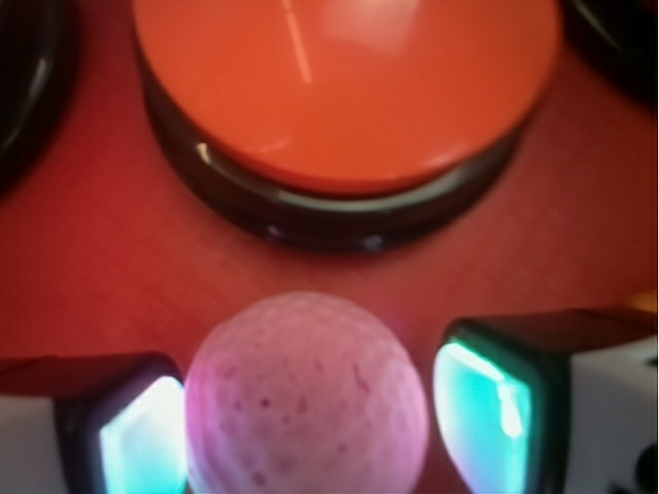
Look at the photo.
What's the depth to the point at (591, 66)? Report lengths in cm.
The depth is 8.7cm.
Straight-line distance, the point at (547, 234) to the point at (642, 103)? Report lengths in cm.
5.5cm
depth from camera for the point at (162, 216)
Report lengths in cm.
7.8cm or so.
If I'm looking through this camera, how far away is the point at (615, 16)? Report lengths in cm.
7.6cm from the camera.
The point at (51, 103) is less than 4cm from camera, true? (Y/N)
N
